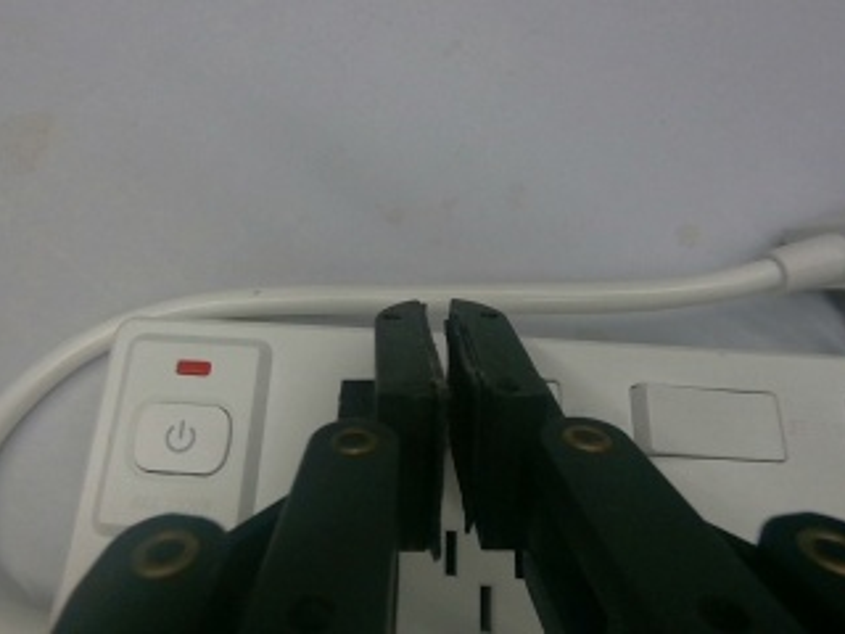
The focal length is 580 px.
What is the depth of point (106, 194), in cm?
15.9
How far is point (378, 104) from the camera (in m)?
0.171
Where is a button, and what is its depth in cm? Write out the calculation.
Location: (180, 429)
Edge pixels: (135, 436), (227, 442)
Size in the image = sqrt((227 - 135)**2 + (442 - 436)**2) = 92 px
Physical size ~ 1.8 cm
Distance = focal length * physical size / size in the image = 580 * 1.8 / 92 = 11.3 cm
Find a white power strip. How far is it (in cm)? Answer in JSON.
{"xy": [775, 431], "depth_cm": 11.1}
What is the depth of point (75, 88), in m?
0.171
